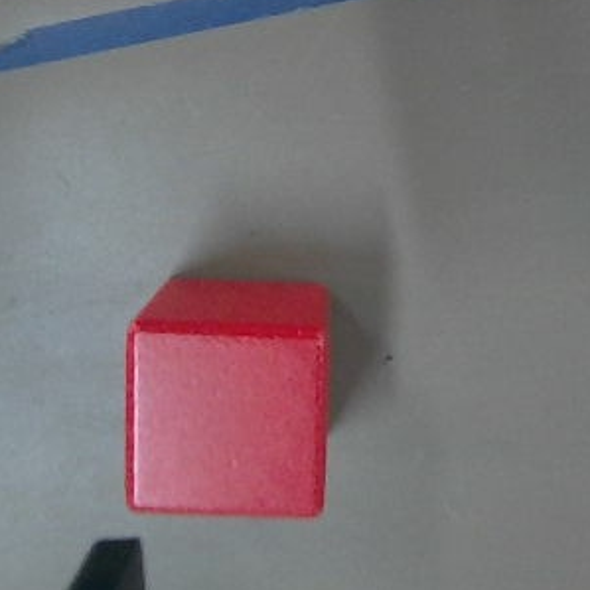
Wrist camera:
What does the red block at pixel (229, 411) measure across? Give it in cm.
5.0 centimetres
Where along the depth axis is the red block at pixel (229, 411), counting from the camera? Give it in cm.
22.7 centimetres
